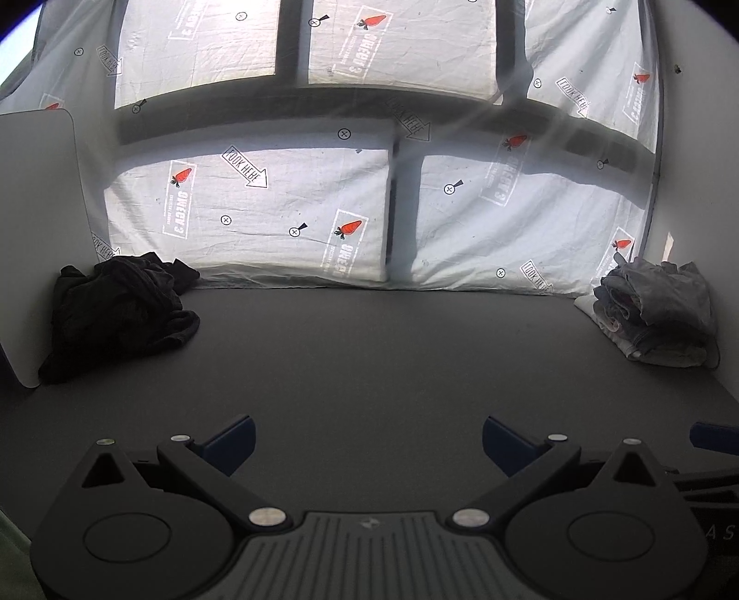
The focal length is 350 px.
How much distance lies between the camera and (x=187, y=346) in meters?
0.63

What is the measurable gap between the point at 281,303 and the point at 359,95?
54.0cm

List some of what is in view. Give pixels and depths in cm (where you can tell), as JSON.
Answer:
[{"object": "printed white sheet", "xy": [259, 216], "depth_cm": 83.1}, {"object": "white panel", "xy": [41, 221]}, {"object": "worktop", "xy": [369, 360], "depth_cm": 61.7}, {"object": "dark crumpled garment", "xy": [118, 314], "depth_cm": 52.8}]

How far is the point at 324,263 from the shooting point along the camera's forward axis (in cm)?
91.1

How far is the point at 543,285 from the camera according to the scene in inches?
37.32

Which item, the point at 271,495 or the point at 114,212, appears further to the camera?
the point at 114,212

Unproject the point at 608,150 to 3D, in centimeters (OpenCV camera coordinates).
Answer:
(70.0, -54.0, 71.0)

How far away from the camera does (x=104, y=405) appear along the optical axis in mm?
454

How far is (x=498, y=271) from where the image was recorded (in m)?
0.93

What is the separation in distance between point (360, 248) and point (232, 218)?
353mm

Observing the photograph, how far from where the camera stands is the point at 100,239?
0.71 m

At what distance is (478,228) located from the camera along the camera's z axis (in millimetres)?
851

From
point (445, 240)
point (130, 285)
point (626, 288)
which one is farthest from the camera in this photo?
point (445, 240)

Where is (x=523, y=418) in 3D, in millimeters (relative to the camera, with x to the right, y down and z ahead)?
(243, 129, 490)

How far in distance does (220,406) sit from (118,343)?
11.31 inches

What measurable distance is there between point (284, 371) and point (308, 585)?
1.812 feet

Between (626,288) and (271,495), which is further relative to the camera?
(626,288)

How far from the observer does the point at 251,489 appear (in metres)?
0.37
